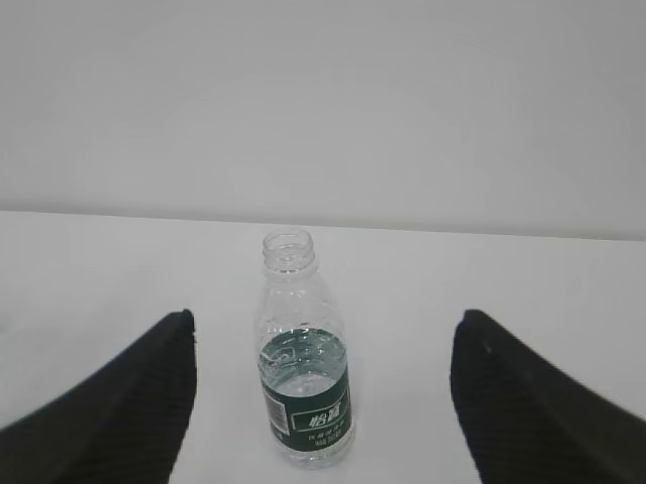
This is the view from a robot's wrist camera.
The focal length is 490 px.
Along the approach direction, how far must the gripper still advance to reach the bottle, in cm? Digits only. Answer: 14.0
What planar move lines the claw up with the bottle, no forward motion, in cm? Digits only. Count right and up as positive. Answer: (-0.8, -12.1)
